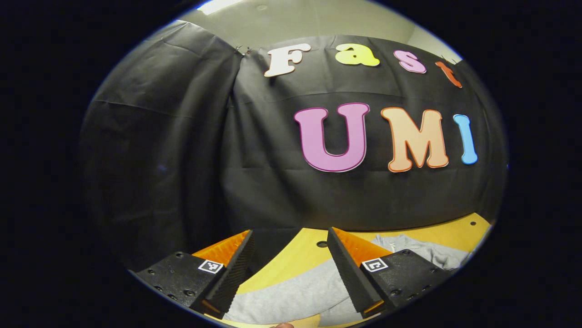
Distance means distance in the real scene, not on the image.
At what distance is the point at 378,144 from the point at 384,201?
27.0 cm

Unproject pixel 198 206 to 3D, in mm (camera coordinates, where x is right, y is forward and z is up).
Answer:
(-382, 488, -189)

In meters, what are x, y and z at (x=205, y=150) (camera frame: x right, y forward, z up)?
(-0.375, 0.552, 0.079)

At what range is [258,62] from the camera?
0.647 metres

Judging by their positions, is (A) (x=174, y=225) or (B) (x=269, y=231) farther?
(B) (x=269, y=231)

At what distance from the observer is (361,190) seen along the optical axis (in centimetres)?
54.7

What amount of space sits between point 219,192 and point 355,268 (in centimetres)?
72.4

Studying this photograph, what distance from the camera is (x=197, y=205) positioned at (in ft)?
1.583

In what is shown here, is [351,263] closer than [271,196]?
Yes

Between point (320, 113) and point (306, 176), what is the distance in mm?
316

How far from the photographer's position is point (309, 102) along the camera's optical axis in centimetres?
59.8

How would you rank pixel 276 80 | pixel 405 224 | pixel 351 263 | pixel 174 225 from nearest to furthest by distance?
pixel 351 263 → pixel 174 225 → pixel 405 224 → pixel 276 80

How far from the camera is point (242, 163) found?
698 mm

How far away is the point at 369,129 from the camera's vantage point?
505mm

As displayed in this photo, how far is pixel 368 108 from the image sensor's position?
0.497 m

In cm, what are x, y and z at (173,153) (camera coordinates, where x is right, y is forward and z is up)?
(-41.5, 38.7, 5.1)

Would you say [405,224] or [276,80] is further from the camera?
[276,80]

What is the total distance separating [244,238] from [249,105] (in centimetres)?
73.3

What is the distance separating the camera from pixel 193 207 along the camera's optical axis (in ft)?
1.513

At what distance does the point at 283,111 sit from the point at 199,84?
1.435 ft

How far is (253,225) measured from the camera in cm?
68.8

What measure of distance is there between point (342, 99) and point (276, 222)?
0.729 meters

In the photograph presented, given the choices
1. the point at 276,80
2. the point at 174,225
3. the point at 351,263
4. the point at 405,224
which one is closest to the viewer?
the point at 351,263
